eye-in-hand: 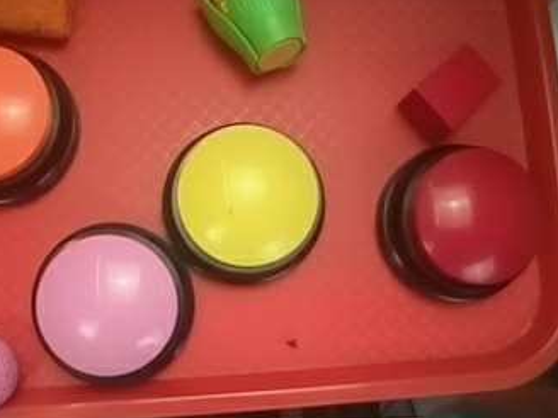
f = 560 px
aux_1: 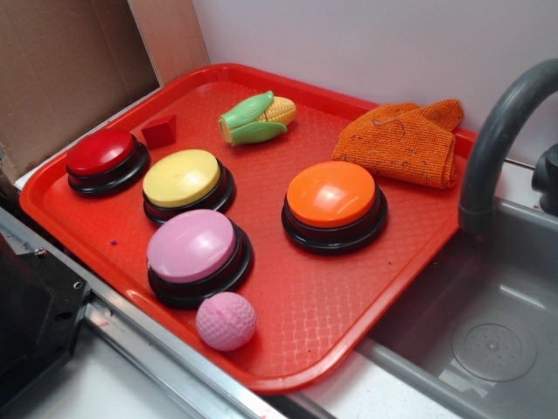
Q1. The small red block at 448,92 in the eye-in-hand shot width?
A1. ~3 cm

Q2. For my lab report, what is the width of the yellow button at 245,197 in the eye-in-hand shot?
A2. ~8 cm

